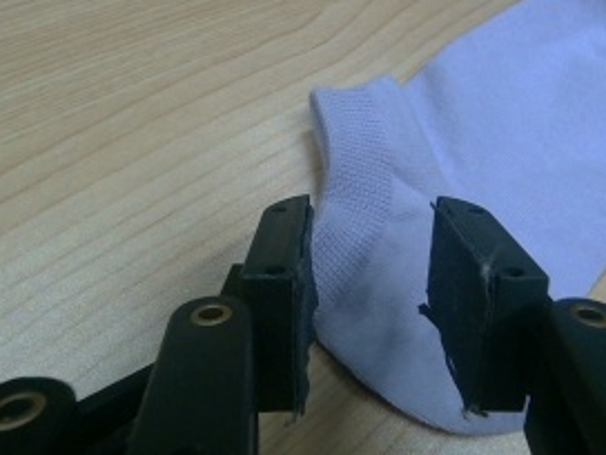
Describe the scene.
A pale lavender piece of fabric, which looks like a sock, lies on a light wood-grain surface. It has a ribbed band near one end. Two dark gripper fingers reach in from the bottom of the view.
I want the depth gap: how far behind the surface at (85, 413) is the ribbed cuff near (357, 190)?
Approximately 5.3 centimetres.
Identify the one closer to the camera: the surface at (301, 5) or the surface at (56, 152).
The surface at (56, 152), it seems.
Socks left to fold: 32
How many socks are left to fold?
32 socks
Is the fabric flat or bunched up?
It is lying mostly flat.
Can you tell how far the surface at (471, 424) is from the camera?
Approximately 10.8 centimetres.
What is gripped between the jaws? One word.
Nothing
